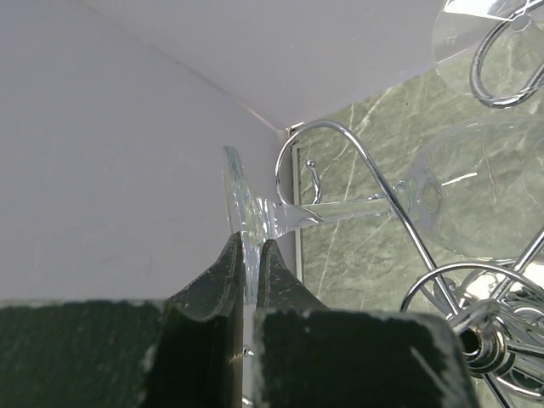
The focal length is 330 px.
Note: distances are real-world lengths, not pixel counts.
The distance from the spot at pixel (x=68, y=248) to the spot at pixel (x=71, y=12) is 28.2 centimetres.
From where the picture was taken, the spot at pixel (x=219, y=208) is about 50.7 centimetres away.
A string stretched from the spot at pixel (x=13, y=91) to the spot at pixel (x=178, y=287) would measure 27.4 centimetres.
